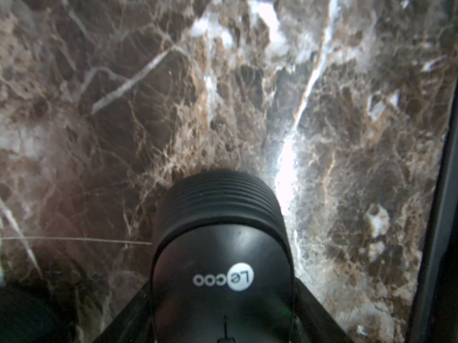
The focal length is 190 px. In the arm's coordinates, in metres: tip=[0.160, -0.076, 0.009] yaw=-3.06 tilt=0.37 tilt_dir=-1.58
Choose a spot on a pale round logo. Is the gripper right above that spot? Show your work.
Pale round logo: at (240, 277)
Where the gripper would land: (222, 286)
Gap right in the image ≈ 0.005 m
Gap up in the image ≈ 0.021 m
Image right, in the arm's axes = (cos(yaw), sin(yaw)) = (cos(-3.06), sin(-3.06)) = (-0.997, -0.082)
Image up, in the arm's axes = (-sin(yaw), cos(yaw)) = (0.082, -0.997)
Move = gap right * image right + gap up * image up = 0.005 * (-0.997, -0.082) + 0.021 * (0.082, -0.997) = (-0.003, -0.021) m
Target = tip + move = (0.160, -0.076) + (-0.003, -0.021) = (0.157, -0.097) m
Length of the move = sqrt((-0.003)^2 + (-0.021)^2) = 0.021 m
Lined up (within 0.02 m)? 0.021 >= 0.02, so no
